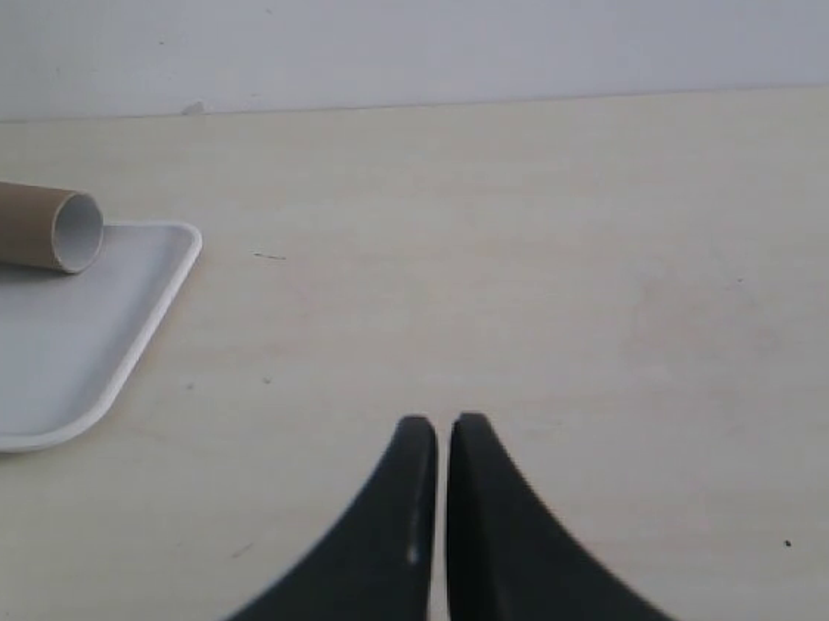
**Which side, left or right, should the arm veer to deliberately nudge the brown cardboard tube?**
left

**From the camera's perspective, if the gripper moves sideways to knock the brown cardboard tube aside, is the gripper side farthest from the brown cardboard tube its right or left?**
right

